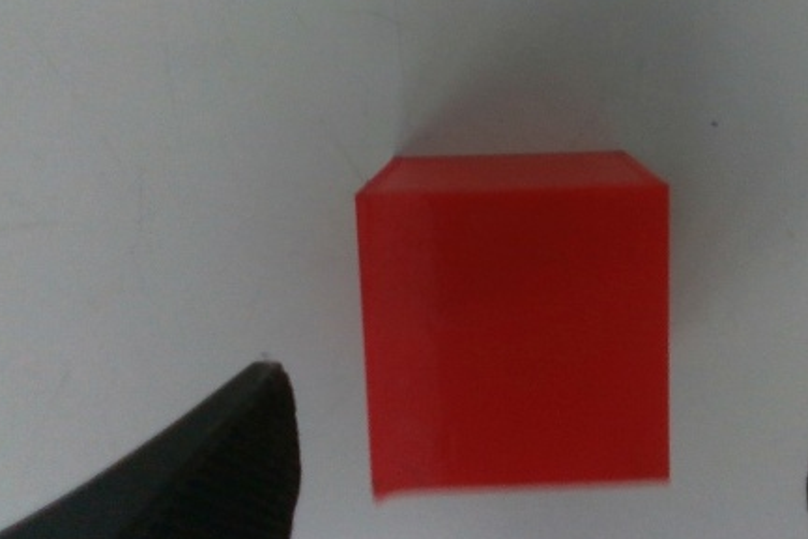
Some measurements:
**fingertips—the red cube distance? No need to be exact.**
20 mm

